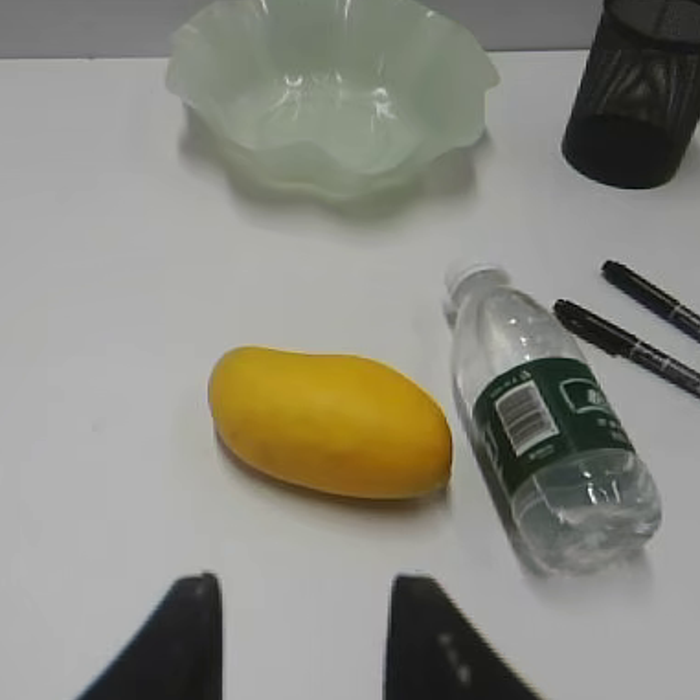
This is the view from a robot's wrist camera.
For someone looking through this camera's viewfinder, is the bottle at pixel (546, 430) on their right or left? Right
To widen the gap between the bottle at pixel (546, 430) and the mango, which way in the picture should the bottle at pixel (546, 430) be slid, right or left? Right
